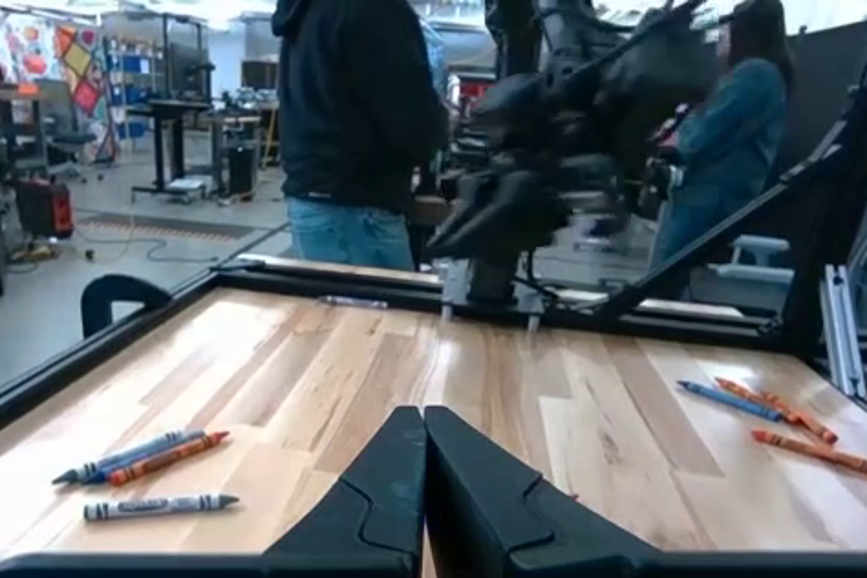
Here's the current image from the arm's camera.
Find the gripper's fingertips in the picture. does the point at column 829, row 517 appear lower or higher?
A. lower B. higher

A

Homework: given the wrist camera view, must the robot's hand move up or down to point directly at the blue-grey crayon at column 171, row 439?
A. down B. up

A

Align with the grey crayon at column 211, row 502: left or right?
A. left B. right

A

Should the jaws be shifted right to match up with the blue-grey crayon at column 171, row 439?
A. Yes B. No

B

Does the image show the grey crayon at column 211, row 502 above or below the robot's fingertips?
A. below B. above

A

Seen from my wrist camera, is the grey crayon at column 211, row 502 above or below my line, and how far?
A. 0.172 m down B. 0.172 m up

A

